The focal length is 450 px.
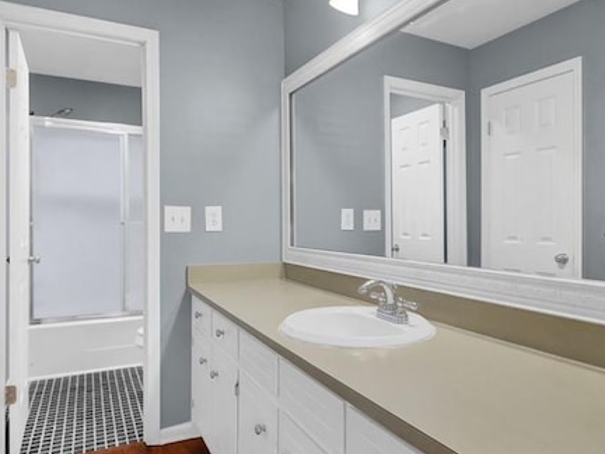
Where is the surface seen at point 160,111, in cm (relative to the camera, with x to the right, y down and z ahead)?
(-72, -59, 231)

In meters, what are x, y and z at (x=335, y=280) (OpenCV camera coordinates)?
(0.15, 0.24, 2.04)

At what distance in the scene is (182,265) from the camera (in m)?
2.37

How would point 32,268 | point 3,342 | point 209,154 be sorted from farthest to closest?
point 32,268 > point 209,154 > point 3,342

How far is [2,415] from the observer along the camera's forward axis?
2.06 metres

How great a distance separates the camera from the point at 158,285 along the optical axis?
90.6 inches

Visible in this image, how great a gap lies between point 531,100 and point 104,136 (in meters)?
3.68

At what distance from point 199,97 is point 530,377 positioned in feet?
6.77

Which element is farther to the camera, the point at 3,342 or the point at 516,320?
the point at 3,342

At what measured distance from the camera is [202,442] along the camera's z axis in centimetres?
233

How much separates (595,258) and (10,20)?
2448 millimetres

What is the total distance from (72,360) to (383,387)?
325 centimetres

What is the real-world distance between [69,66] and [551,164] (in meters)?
3.79

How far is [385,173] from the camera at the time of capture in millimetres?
1759

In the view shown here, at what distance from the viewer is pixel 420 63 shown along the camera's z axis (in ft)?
5.05

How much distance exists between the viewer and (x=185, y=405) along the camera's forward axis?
2384 mm

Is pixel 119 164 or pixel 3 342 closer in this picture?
pixel 3 342

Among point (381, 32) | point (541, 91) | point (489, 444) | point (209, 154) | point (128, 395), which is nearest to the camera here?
point (489, 444)

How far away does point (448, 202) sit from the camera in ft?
4.73

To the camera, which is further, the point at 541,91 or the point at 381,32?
the point at 381,32

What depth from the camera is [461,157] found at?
1368 millimetres

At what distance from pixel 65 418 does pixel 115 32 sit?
2.14 m

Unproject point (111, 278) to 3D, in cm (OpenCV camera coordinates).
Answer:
(-167, 45, 399)
